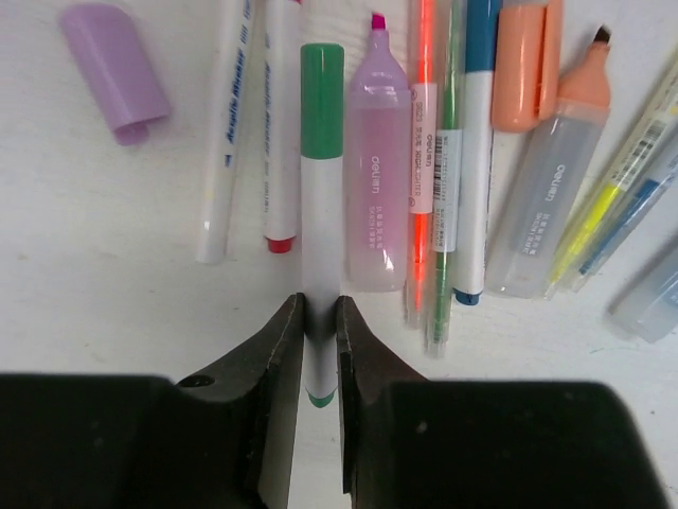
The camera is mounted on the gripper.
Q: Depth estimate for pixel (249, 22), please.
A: 14.9 cm
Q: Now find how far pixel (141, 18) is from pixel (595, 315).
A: 22.6 cm
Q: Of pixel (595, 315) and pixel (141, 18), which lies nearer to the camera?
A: pixel (141, 18)
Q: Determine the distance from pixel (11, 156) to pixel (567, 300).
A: 24.5 cm
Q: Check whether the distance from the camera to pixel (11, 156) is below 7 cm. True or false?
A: false
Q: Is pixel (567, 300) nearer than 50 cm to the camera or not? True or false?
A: true
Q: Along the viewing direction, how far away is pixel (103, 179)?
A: 17.0 cm
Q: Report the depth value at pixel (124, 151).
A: 16.6 cm
